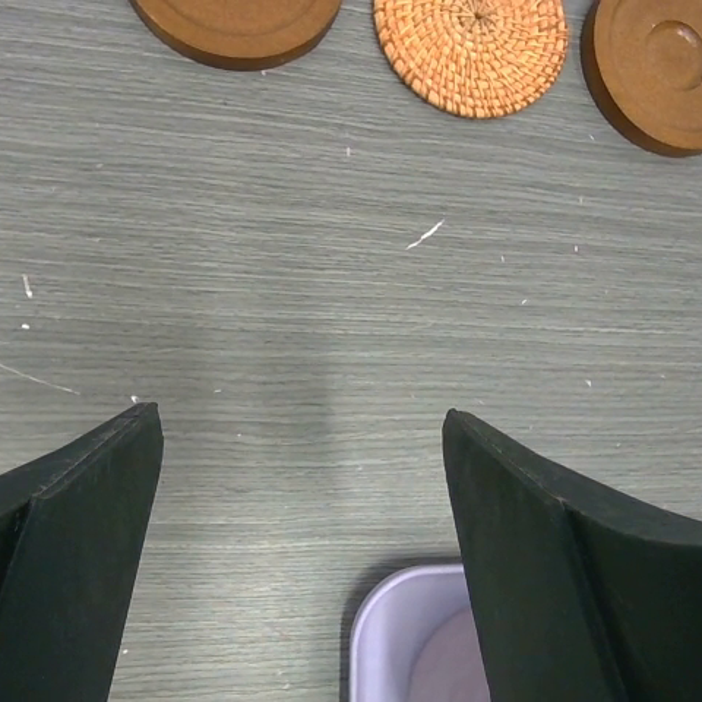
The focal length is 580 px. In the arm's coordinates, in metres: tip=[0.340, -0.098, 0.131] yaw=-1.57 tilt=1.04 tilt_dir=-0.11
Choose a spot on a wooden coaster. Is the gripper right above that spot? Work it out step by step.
Wooden coaster: pixel (239, 35)
Going straight down, the gripper lands at: (254, 425)
Gap right in the image ≈ -0.014 m
Gap up in the image ≈ 0.180 m
Image right, in the arm's axes = (cos(yaw), sin(yaw)) = (cos(-1.57), sin(-1.57)) = (0.001, -1.000)
Image up, in the arm's axes = (-sin(yaw), cos(yaw)) = (1.000, 0.001)
Move = gap right × image right + gap up × image up = -0.014 × (0.001, -1.000) + 0.180 × (1.000, 0.001) = (0.180, 0.014) m
Goal = tip + move = (0.340, -0.098) + (0.180, 0.014) = (0.520, -0.084) m
Length of the move = √(0.180² + 0.014²) = 0.181 m
Lined up (within 0.02 m)? 0.181 ≥ 0.02, so no
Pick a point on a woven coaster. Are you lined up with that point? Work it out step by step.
Woven coaster: pixel (481, 59)
Going straight down, the gripper lands at: (254, 425)
Gap right in the image ≈ 0.110 m
Gap up in the image ≈ 0.188 m
Image right, in the arm's axes = (cos(yaw), sin(yaw)) = (cos(-1.57), sin(-1.57)) = (0.001, -1.000)
Image up, in the arm's axes = (-sin(yaw), cos(yaw)) = (1.000, 0.001)
Move = gap right × image right + gap up × image up = 0.110 × (0.001, -1.000) + 0.188 × (1.000, 0.001) = (0.188, -0.110) m
Goal = tip + move = (0.340, -0.098) + (0.188, -0.110) = (0.528, -0.208) m
Length of the move = √(0.188² + (-0.110)²) = 0.218 m
Lined up (within 0.02 m)? 0.218 ≥ 0.02, so no
